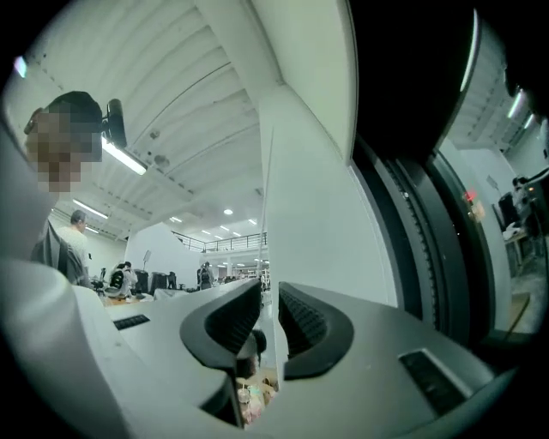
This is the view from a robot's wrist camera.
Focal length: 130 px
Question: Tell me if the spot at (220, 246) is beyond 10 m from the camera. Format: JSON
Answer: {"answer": false}

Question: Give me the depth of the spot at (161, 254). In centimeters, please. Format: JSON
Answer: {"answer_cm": 339.0}

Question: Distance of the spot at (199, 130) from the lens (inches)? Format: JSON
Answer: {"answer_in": 45.9}

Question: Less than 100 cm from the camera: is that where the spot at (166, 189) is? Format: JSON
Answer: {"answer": false}

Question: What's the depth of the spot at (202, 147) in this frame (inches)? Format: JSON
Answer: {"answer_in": 54.4}

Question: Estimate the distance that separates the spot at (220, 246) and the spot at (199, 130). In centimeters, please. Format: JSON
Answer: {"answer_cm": 403.4}

